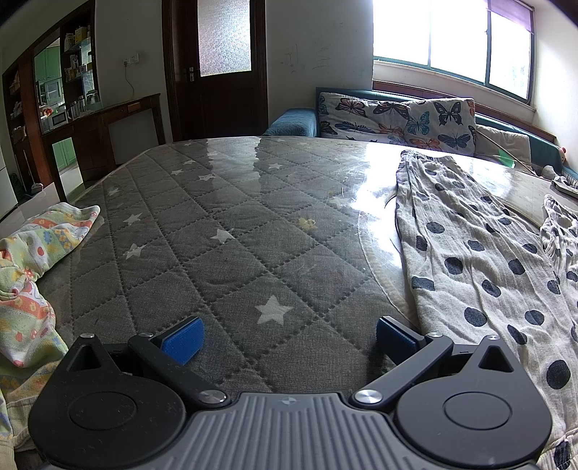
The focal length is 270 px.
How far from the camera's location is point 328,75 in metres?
1.626

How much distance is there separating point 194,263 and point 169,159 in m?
0.332

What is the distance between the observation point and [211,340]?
156mm

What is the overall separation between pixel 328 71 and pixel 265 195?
1.854 m

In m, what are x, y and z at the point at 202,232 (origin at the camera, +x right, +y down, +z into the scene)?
(-0.085, -0.023, 0.250)

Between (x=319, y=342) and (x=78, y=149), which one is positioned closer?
(x=319, y=342)

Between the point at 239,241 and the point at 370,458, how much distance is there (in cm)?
21.4

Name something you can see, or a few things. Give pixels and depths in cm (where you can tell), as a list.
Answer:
- polka-dot trousers [481,260]: 20.7 cm
- counter [376,188]: 32.8 cm
- bright window [452,40]
- butterfly-print cushion [397,118]: 150.6 cm

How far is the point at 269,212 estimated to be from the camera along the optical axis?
278mm

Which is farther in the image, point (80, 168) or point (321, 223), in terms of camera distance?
point (80, 168)

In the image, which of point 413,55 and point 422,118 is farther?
point 413,55

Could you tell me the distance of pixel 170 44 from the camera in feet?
5.022

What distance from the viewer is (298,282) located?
197 millimetres

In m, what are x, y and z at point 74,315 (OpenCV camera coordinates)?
(-0.177, 0.048, 0.163)

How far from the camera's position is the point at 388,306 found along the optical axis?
6.95 inches

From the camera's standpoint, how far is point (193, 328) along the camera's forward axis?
0.133 m

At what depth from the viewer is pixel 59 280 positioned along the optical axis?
7.64 inches

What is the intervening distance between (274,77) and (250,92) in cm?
31.5
